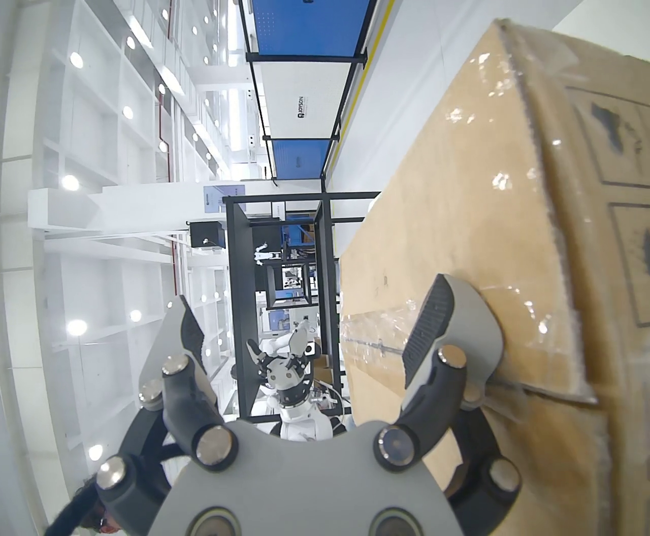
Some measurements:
Query: Can you tell me which is farther away, the surface at column 167, row 200 or the surface at column 573, row 156?
Result: The surface at column 167, row 200, by depth.
Query: Is the camera more than 30 millimeters away from the surface at column 511, row 430?
Result: yes
Query: depth of the surface at column 239, row 230
No need to be exact.
Result: Somewhere near 875 millimeters.
